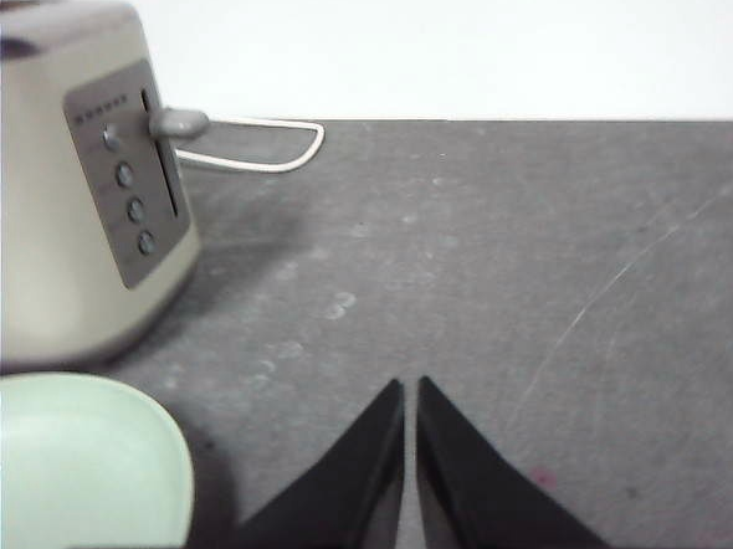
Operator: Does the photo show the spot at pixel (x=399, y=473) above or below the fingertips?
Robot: below
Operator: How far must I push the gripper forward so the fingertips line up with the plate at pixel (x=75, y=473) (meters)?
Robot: roughly 0.103 m
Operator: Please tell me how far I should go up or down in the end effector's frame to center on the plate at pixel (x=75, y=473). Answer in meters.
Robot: down: 0.114 m
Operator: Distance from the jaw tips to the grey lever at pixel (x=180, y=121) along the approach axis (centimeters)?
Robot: roughly 22.4 cm
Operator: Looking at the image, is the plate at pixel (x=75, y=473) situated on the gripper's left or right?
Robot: left
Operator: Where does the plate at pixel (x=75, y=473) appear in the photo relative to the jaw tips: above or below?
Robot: below
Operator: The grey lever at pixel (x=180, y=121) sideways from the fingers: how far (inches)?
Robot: left: 5.1 in
